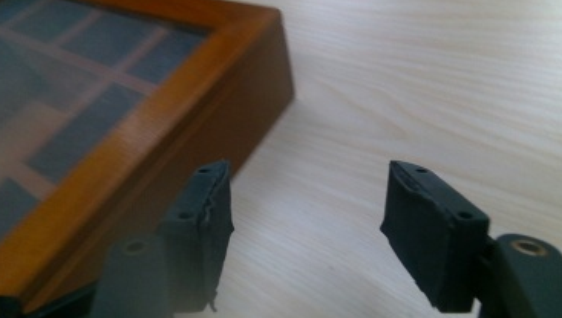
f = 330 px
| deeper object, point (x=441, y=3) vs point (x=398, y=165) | point (x=441, y=3) |
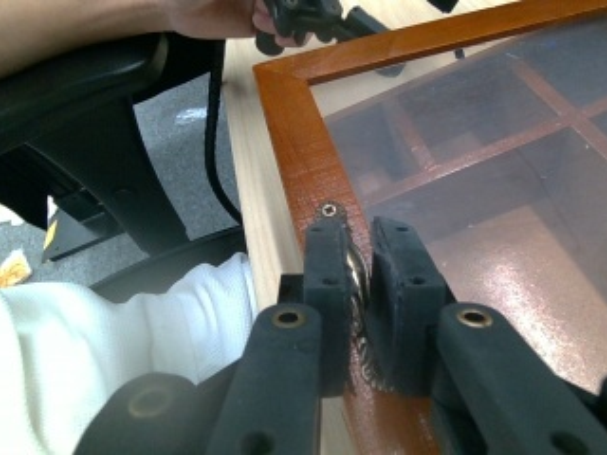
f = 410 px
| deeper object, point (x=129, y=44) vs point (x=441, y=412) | point (x=129, y=44) |
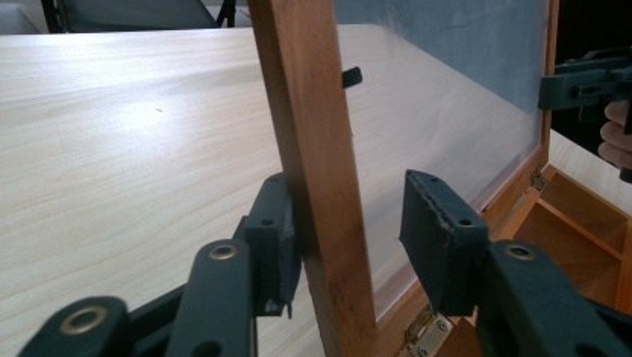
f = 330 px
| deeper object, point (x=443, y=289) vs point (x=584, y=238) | point (x=584, y=238) |
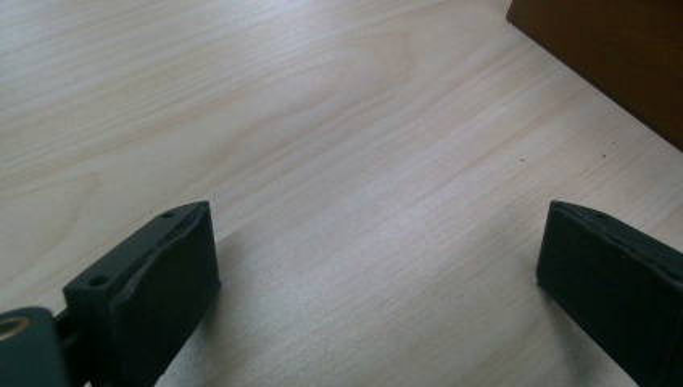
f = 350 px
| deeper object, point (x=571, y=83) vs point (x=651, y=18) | point (x=571, y=83) |
